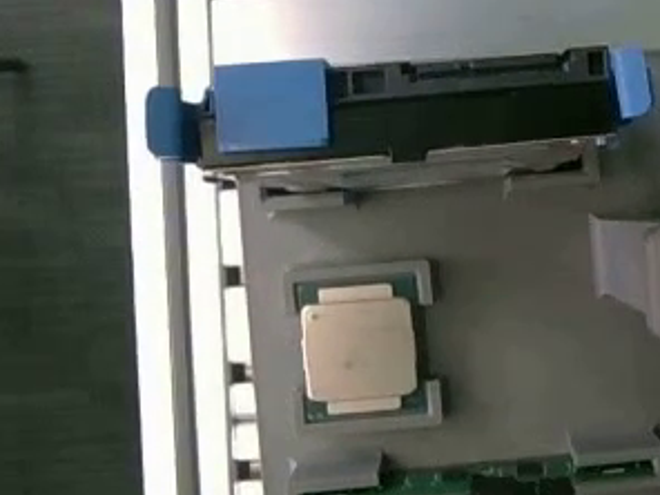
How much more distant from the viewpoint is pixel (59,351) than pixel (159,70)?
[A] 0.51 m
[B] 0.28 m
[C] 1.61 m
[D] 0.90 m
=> [D] 0.90 m
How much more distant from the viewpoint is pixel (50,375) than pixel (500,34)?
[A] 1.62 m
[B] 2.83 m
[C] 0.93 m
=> [C] 0.93 m
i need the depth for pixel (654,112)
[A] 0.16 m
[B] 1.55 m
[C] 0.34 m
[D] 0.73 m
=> [C] 0.34 m
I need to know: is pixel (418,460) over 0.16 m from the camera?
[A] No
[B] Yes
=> [B] Yes
